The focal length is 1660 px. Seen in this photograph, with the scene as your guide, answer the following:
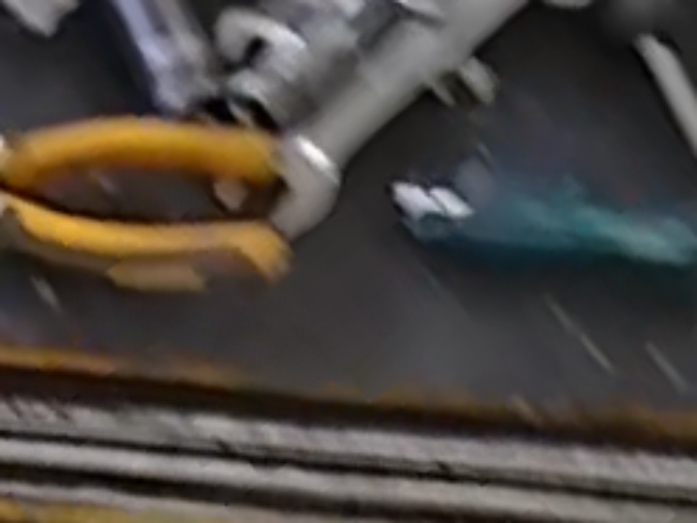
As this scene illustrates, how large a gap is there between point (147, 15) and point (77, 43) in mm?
27

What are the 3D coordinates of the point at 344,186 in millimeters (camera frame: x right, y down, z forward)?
(-2, -25, 552)

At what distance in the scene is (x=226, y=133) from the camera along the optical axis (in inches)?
21.33

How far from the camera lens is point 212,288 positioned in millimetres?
525

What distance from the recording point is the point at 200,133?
0.539 m

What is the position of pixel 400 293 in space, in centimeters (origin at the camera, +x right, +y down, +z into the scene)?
(1.6, 1.0, 54.3)

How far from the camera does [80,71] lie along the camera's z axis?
1.818ft

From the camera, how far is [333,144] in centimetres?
55.6

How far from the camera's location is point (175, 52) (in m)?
0.550

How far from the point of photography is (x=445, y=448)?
610 millimetres

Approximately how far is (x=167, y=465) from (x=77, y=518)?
154 millimetres

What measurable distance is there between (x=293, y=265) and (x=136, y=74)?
0.279ft

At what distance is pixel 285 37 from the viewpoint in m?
0.570

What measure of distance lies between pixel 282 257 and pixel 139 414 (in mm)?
108

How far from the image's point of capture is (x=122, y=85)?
553 millimetres

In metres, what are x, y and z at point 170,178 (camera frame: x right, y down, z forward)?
(-0.059, -0.027, 0.546)
